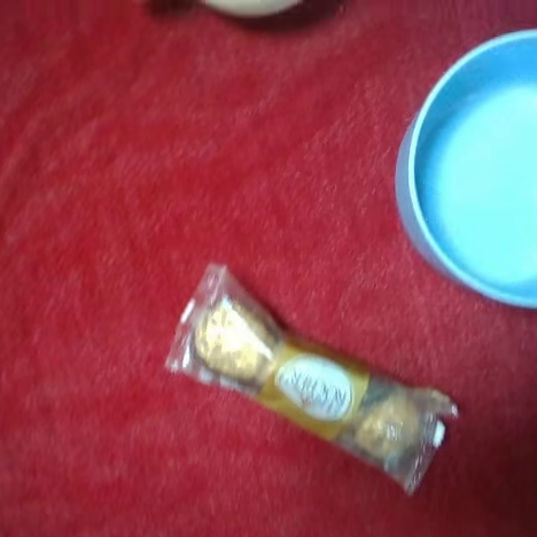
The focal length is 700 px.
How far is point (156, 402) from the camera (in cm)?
35.2
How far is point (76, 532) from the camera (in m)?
0.352
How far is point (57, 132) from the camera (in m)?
0.352
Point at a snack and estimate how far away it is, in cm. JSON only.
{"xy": [231, 343], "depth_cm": 32.1}
